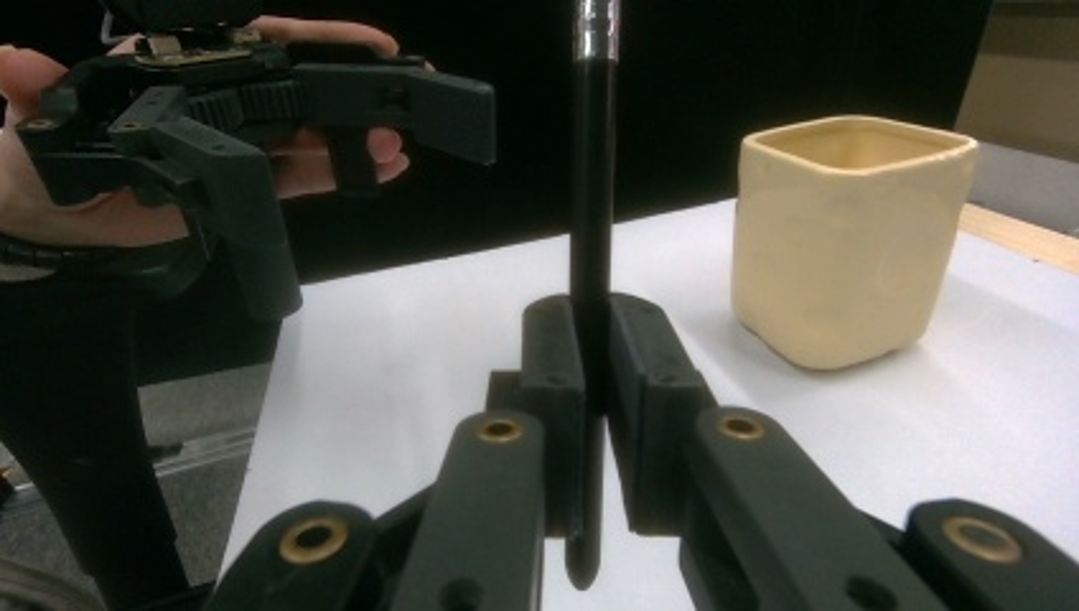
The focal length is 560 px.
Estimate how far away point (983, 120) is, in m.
1.58
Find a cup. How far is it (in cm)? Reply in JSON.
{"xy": [851, 182], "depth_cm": 23.3}
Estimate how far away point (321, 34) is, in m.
0.22
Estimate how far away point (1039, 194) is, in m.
2.00
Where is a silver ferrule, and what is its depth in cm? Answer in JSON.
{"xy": [586, 47], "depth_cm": 7.6}
